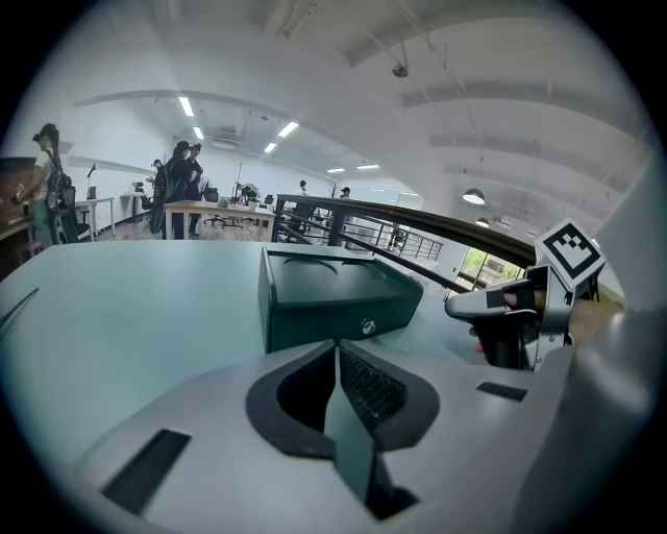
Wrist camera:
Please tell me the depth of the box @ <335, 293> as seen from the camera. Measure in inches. roughly 7.0 in
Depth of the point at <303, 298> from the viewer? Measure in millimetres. roughly 150 mm
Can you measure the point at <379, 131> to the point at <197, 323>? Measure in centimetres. roughly 358.6 cm
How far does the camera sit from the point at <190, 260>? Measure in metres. roughly 0.283 m
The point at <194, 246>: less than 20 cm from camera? no
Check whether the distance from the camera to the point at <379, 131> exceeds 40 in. yes
